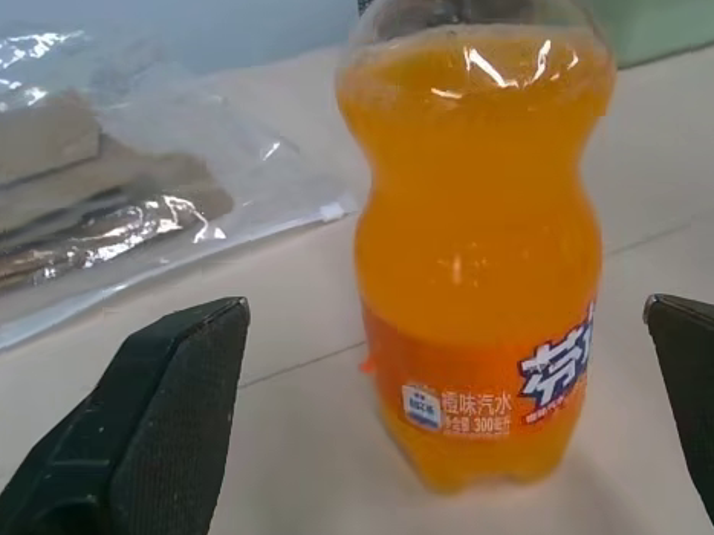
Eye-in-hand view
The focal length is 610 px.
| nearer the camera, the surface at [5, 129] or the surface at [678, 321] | The surface at [678, 321]. |
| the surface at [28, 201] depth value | 25.8 centimetres. |
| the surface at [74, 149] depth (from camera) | 29.6 centimetres. |
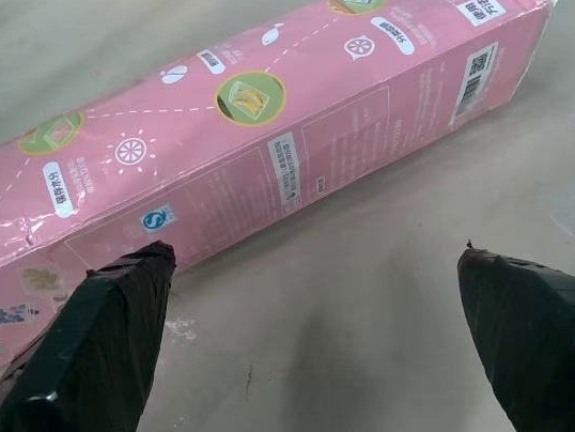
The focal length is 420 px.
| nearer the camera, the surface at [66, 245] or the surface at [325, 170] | The surface at [66, 245]. |
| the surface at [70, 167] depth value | 13.0 centimetres. |
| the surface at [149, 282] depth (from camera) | 8.3 centimetres. |
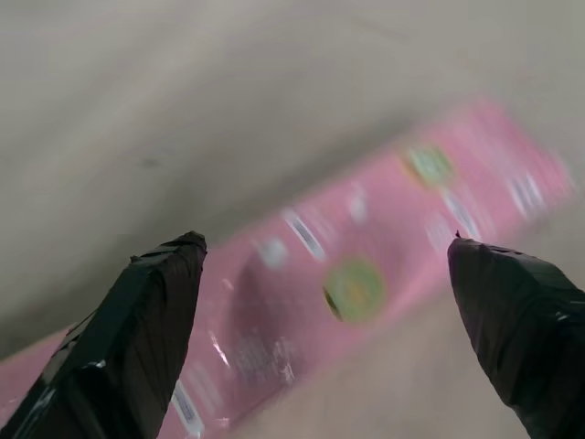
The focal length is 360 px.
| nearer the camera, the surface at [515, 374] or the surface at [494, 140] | The surface at [515, 374]. |
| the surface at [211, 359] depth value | 11.2 centimetres. |
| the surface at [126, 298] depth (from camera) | 6.5 centimetres. |
